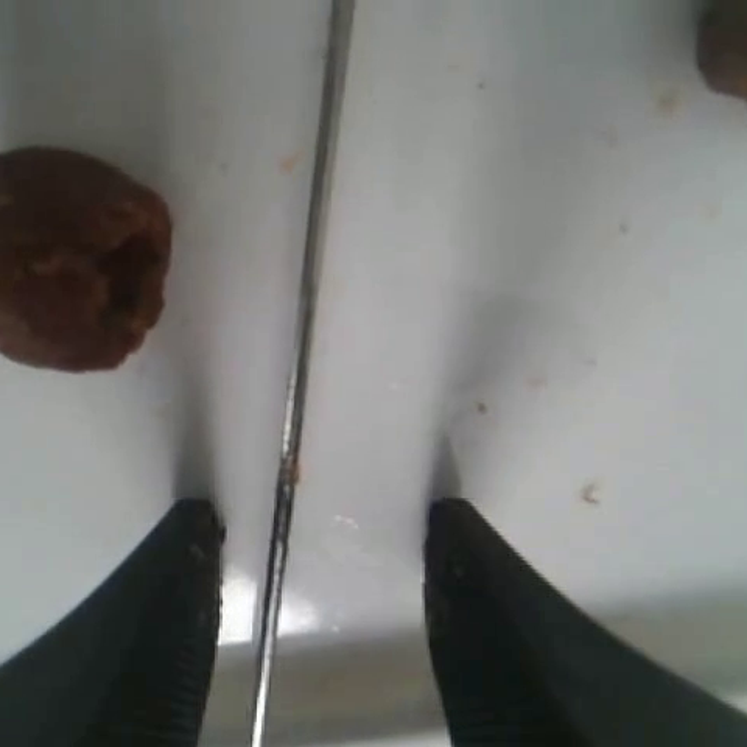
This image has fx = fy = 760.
In the end effector's frame, what displacement reaches the thin grey metal skewer at <287, 455>? I need it in centimetres.
Answer:
Left: 0.6 cm; up: 1.8 cm; forward: 0.0 cm
